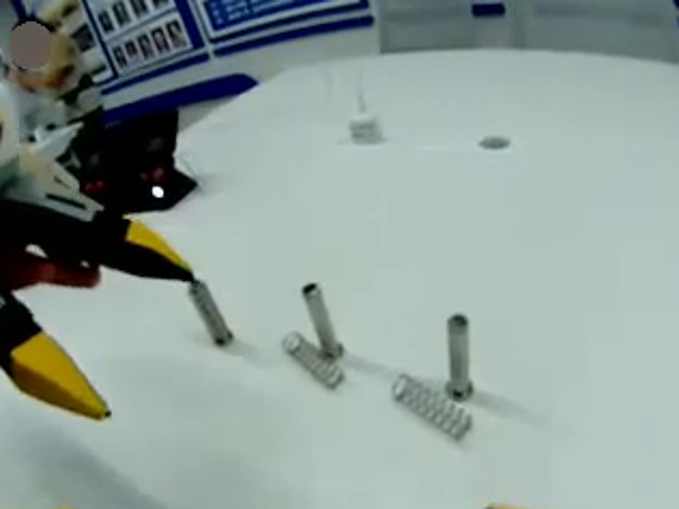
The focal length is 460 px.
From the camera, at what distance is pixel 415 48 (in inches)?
73.65

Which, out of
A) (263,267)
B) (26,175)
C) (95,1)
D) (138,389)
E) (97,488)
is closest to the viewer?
(26,175)

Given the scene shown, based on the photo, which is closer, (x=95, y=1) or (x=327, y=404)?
(x=327, y=404)

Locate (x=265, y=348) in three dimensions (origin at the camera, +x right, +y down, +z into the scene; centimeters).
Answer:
(-5.4, 6.9, 32.2)

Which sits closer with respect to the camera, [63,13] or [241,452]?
[241,452]

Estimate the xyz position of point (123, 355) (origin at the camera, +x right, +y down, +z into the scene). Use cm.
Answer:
(-18.7, 8.6, 35.2)

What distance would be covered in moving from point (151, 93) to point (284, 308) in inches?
139.95

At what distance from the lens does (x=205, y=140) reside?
83.1 centimetres

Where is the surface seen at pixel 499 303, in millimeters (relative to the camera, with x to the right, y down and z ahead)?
(115, 33, 307)

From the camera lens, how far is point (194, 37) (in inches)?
108.14

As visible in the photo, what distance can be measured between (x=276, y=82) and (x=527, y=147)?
809 millimetres

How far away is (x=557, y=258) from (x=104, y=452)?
0.373 meters

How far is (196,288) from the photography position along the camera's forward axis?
0.307 metres

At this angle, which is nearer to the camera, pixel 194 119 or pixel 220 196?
pixel 220 196

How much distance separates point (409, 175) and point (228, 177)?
26.9 centimetres

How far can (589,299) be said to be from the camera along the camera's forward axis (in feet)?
0.940

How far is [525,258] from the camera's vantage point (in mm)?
339

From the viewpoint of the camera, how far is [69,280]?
239mm

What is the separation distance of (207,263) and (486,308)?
0.277 metres

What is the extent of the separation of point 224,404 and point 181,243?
10.30 inches

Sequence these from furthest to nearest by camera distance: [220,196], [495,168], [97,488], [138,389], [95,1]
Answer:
[95,1], [220,196], [495,168], [138,389], [97,488]

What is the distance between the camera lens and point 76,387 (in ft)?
0.521

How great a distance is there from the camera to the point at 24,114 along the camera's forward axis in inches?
132.46
